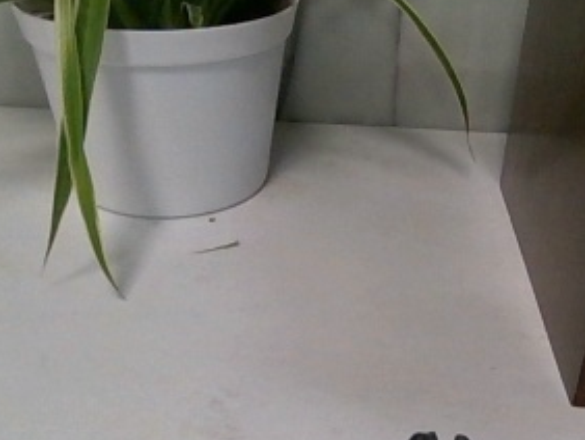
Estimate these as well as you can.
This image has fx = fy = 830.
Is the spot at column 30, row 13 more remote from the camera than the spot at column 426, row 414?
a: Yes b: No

a

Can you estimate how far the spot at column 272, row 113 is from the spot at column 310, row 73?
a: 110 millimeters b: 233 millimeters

a

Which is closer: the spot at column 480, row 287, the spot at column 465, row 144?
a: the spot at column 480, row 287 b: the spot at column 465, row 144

a

